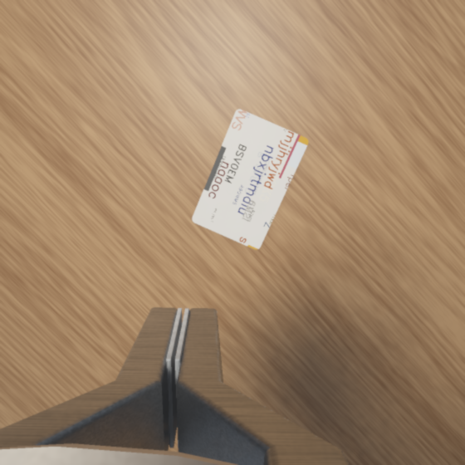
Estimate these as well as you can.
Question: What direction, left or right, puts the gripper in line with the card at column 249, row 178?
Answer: right

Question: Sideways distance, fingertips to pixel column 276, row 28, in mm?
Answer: right 42 mm

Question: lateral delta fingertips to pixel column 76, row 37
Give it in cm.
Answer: left 9.2 cm

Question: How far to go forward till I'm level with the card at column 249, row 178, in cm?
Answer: 18.8 cm

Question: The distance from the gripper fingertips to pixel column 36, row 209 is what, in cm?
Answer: 24.6 cm

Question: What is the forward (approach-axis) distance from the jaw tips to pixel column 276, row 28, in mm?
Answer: 200 mm

